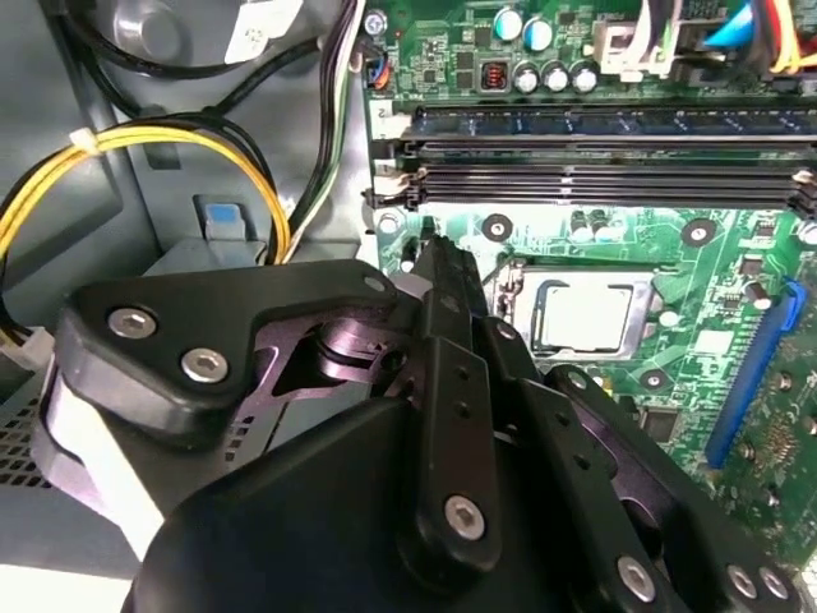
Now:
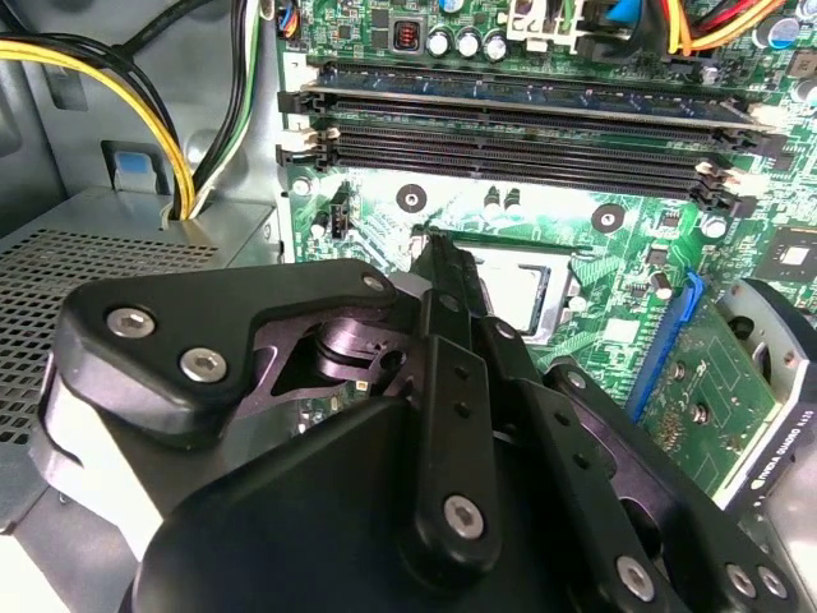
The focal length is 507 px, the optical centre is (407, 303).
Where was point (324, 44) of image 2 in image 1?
[410, 89]
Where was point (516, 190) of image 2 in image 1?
[602, 213]
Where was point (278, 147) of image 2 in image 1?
[370, 190]
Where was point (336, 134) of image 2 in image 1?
[424, 174]
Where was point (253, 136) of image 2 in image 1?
[338, 179]
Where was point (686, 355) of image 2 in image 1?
[791, 365]
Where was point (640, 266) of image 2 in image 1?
[733, 277]
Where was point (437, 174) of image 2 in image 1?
[522, 203]
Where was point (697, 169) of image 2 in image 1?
[795, 178]
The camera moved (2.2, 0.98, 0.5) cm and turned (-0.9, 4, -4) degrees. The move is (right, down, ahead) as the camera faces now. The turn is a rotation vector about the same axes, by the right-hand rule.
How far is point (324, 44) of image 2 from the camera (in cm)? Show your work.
In image 1: (410, 89)
Lens distortion: small
With the camera's turn undone = (410, 89) rotated by (0.9, -4, 4) degrees = (390, 79)
Parallax in x = 390 - 324 = 66 px
Pixels from centre = 390 - 407 = -17 px
Depth = (focal length · move right - pixels from centre · move ahead) / parallax = (507 · 2.2 - (-17) · 0.5) / 66 = (1115.4 - (-8.5)) / 66 = 1123.9 / 66 = 17.0 cm
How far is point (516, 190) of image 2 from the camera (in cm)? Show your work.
In image 1: (602, 213)
Lens distortion: small
With the camera's turn undone = (602, 213) rotated by (0.9, -4, 4) degrees = (569, 219)
Parallax in x = 569 - 516 = 53 px
Pixels from centre = 569 - 407 = 162 px
Depth = (focal length · move right - pixels from centre · move ahead) / parallax = (507 · 2.2 - 162 · 0.5) / 53 = (1115.4 - 81) / 53 = 1034.4 / 53 = 19.5 cm
